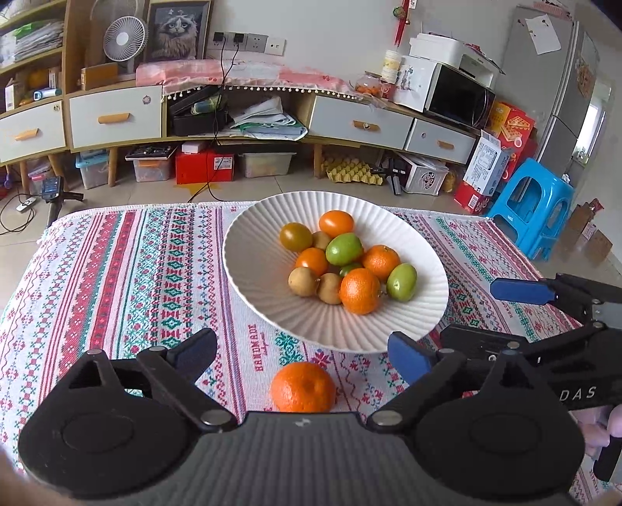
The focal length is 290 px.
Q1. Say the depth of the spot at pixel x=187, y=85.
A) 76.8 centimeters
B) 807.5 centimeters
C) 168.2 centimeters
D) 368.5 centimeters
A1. A

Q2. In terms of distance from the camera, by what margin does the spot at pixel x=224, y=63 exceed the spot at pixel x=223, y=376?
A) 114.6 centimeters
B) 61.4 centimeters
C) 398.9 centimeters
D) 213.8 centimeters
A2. B

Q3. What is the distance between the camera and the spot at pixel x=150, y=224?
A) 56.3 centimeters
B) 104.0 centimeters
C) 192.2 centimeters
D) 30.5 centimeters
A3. D

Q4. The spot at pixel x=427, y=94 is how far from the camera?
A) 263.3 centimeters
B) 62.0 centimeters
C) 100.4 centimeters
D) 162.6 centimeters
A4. C

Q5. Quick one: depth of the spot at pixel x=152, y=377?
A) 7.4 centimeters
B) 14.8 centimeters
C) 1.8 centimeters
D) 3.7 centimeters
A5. A

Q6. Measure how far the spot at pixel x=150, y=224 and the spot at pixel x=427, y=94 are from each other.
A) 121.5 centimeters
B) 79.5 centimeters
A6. A

